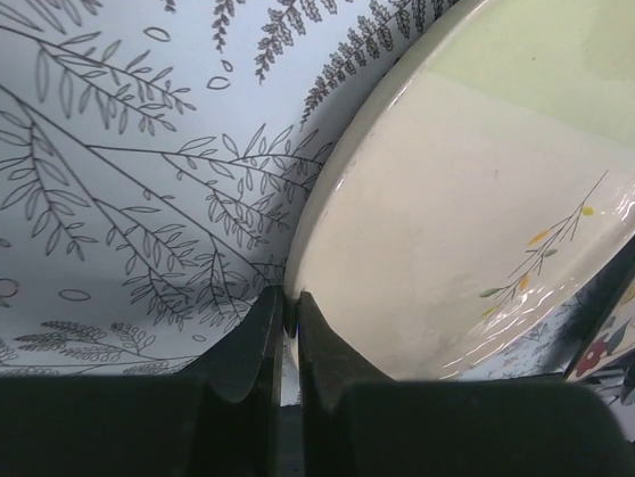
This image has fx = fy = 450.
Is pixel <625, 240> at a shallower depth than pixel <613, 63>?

no

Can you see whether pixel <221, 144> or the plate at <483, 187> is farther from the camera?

the plate at <483, 187>

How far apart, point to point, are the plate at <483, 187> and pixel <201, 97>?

10.7 cm

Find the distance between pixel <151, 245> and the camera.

11.9 cm

